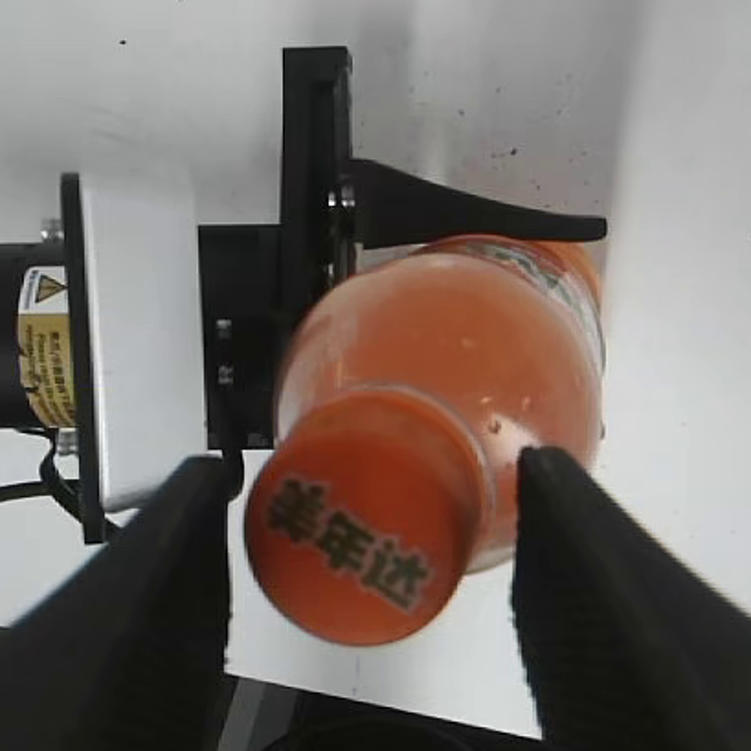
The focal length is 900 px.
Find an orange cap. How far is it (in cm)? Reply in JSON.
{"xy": [368, 504], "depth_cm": 10.4}
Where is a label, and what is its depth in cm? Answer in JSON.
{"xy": [44, 344], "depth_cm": 22.7}
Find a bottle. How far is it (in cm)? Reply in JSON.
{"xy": [454, 357], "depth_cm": 12.9}
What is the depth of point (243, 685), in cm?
39.8
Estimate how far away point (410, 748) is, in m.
0.390
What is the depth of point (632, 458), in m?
0.344
